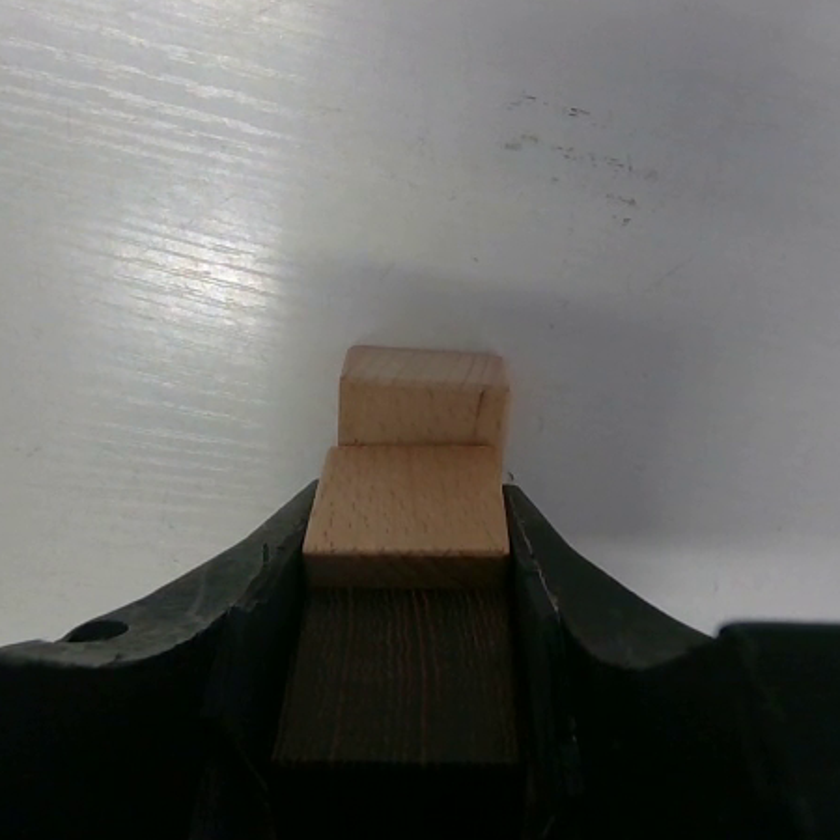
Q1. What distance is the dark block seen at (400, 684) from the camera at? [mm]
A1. Around 94 mm

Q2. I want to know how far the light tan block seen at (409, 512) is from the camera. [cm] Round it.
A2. Around 12 cm

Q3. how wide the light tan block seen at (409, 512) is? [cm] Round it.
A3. Around 3 cm

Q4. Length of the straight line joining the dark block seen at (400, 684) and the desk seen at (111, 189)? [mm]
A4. Around 93 mm

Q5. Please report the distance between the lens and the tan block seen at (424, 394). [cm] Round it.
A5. Around 13 cm

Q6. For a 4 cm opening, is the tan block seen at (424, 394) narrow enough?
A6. Yes

